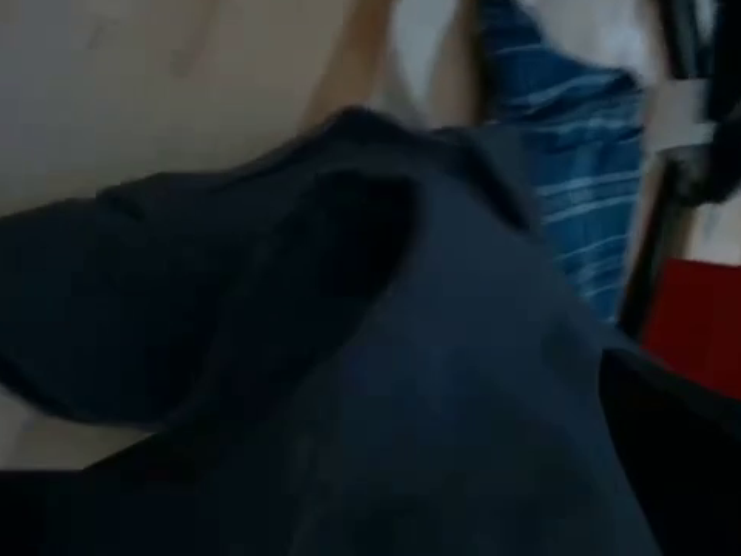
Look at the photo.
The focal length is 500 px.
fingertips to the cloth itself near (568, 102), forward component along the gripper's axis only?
The gripper's remaining advance to be level with the cloth itself near (568, 102) is 23.1 centimetres.
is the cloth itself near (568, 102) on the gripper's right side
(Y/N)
Y.
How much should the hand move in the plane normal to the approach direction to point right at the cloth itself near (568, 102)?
To line the gripper up with the cloth itself near (568, 102) in its own frame, it should move 8.0 centimetres to the right and 5.0 centimetres up.
